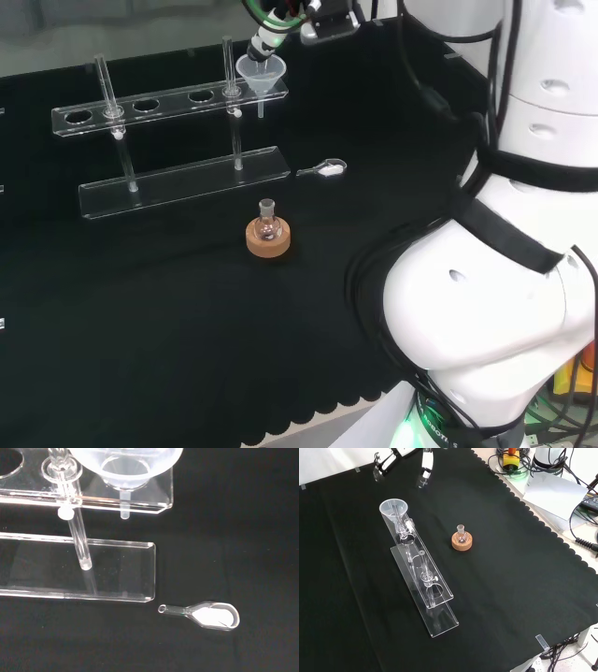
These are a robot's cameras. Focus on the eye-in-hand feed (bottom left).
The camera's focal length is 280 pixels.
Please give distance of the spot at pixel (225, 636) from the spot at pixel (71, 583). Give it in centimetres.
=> 22.1
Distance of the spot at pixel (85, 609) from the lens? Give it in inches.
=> 15.0
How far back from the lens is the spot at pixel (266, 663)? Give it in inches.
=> 14.4
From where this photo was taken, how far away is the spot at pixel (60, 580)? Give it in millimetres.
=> 400
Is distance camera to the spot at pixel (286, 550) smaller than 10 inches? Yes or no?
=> no
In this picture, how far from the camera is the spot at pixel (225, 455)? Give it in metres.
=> 0.571
